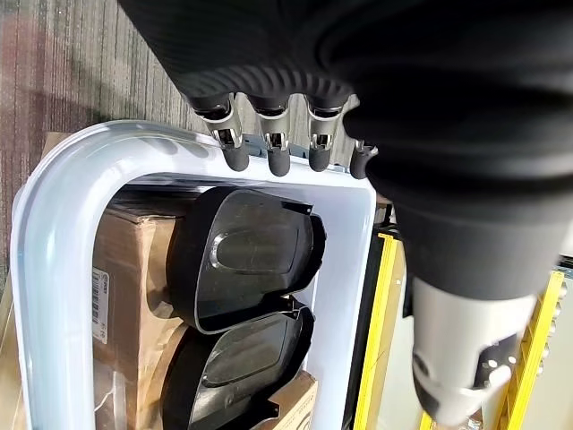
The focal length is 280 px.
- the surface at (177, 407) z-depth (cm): 22
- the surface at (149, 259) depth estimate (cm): 20
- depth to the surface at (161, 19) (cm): 6
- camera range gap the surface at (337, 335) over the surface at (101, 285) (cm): 22
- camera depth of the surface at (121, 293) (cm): 21
